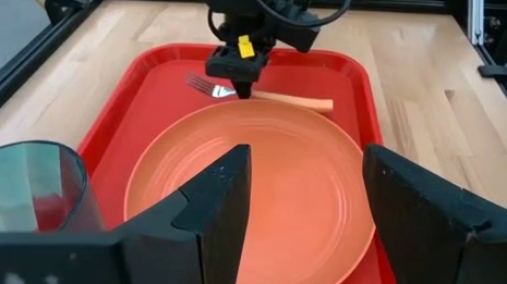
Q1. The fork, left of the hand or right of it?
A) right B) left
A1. B

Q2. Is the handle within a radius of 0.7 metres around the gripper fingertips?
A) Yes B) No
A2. A

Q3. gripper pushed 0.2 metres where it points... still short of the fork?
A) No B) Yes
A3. B

